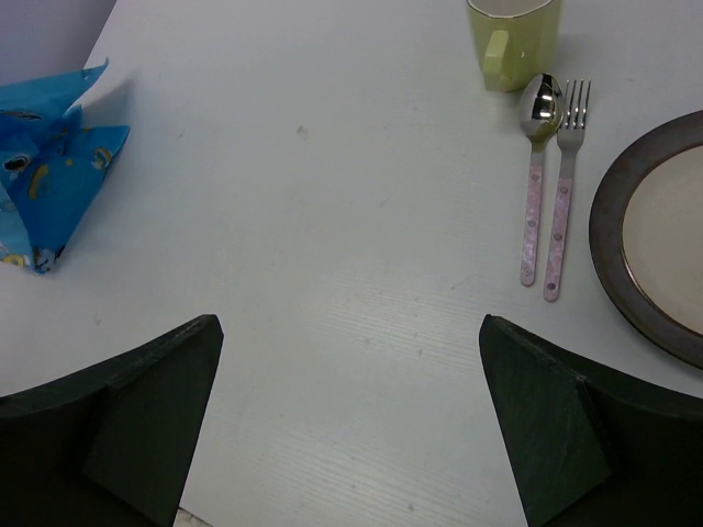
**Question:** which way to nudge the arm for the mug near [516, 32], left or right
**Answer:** It's right for the mug near [516, 32].

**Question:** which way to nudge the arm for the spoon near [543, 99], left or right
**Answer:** It's right for the spoon near [543, 99].

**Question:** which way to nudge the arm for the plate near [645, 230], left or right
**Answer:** It's right for the plate near [645, 230].

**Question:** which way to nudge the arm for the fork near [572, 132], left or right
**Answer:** It's right for the fork near [572, 132].

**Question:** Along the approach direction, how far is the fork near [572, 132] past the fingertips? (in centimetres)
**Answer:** I'd say 28.3 centimetres.

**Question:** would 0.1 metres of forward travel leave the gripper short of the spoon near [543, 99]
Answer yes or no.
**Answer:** yes

